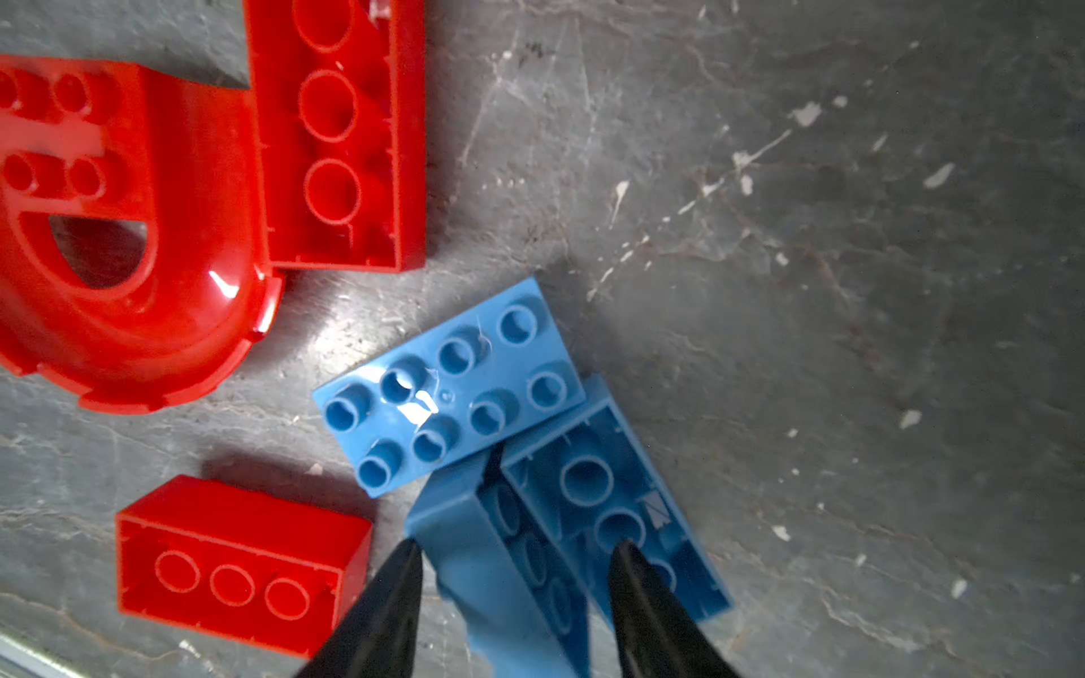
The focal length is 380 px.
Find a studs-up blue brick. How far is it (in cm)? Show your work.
Location: (452, 382)
Edges: (340, 445), (560, 337)
Size in pixels = sqrt((560 - 340)**2 + (445 - 337)**2) = 245 px
True size ~ 6.2 cm
Depth = focal length * true size / size in pixels = 380 * 6.2 / 245 = 9.6 cm
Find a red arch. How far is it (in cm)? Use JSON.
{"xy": [117, 235], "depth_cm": 11.0}
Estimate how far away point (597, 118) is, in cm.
9.8
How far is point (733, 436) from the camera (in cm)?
11.4
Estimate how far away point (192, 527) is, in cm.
10.3
